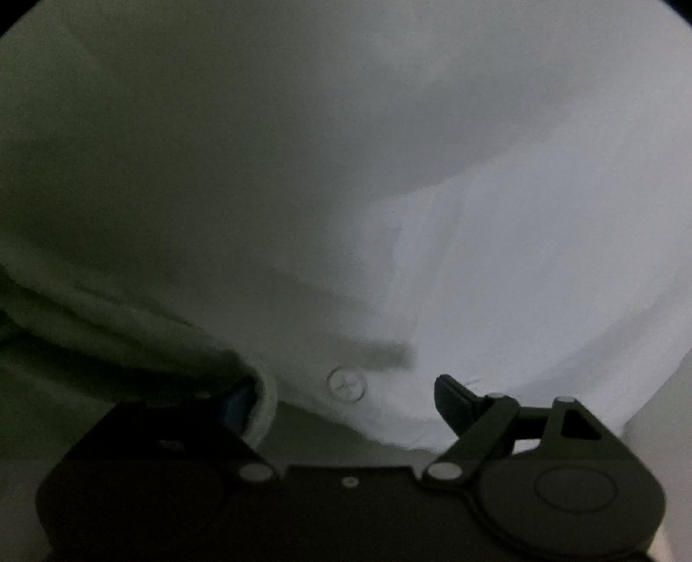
Q1. depth check: the spot at column 524, row 385 beyond the spot at column 266, row 75?
A1. yes

Q2. In this image, which is closer: the spot at column 436, row 444 or the spot at column 444, row 240?
A2. the spot at column 444, row 240

Q3. Between the spot at column 524, row 385 and the spot at column 266, row 75, how far is it?
A3. ~10.6 inches

